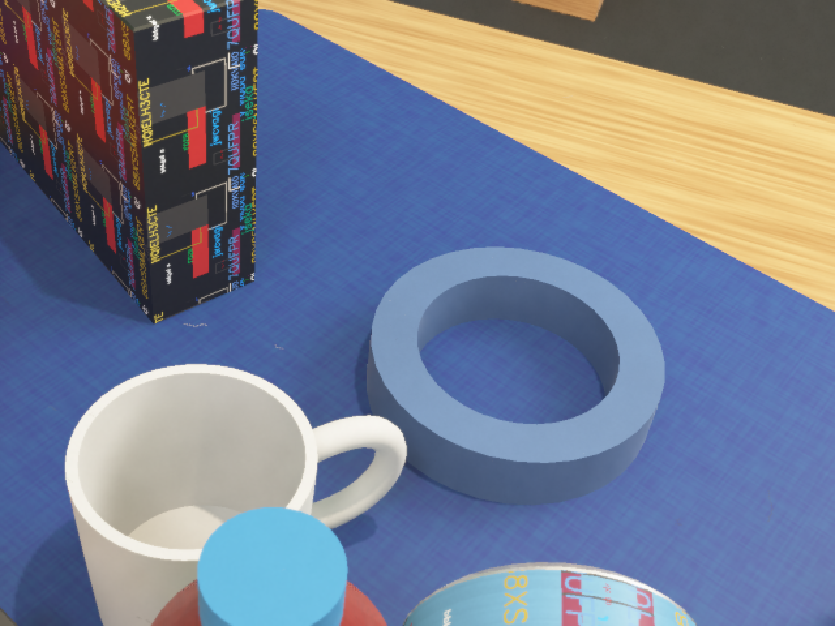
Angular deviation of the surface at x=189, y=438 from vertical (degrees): 3
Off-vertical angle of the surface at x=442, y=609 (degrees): 40
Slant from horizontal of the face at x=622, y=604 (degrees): 14
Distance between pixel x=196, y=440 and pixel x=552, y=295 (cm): 16
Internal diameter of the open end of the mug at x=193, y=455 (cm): 6
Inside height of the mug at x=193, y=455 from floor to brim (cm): 6
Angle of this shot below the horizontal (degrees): 44
